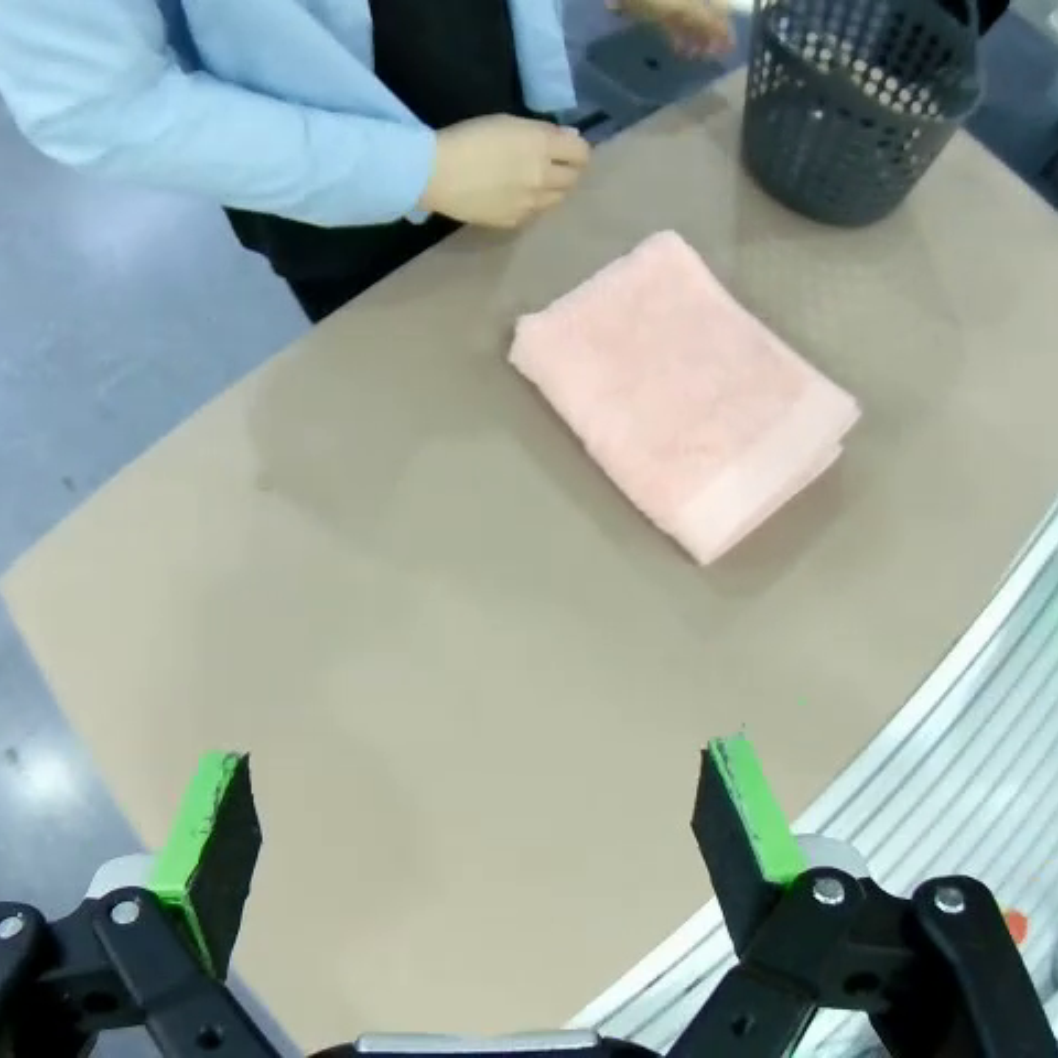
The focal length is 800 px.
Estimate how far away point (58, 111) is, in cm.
41.0
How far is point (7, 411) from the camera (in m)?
1.726
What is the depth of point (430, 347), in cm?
70.6
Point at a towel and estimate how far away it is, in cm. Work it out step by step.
Location: (684, 393)
Edge pixels: (580, 287), (789, 496)
Span in the image = sqrt((789 - 580)^2 + (496 - 287)^2) = 296 px
Real span: about 24.4 cm
Depth = focal length * real span / span in the image = 800 * 24.4 / 296 = 65.9 cm
